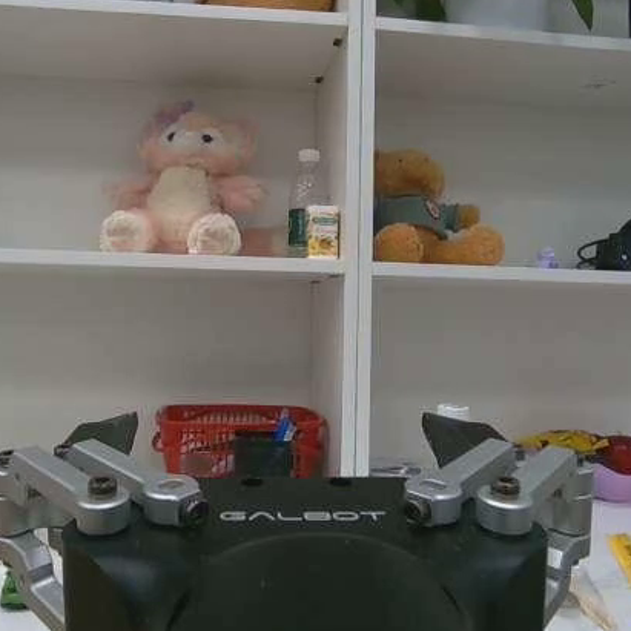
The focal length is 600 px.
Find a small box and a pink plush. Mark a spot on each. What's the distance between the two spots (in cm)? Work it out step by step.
Small box: at (323, 217), depth ≈ 84.7 cm
Pink plush: at (178, 209), depth ≈ 89.2 cm
Offset across the image ≈ 20.9 cm
Depth offset = 89.2 - 84.7 = 4.5 cm
Distance = √(offset across the image² + depth offset²) = √(20.9² + 4.5²) = 21.4 cm
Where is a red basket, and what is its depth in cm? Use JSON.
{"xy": [195, 435], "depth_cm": 84.4}
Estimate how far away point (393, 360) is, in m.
1.06
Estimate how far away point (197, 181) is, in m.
0.92
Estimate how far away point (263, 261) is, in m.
0.80
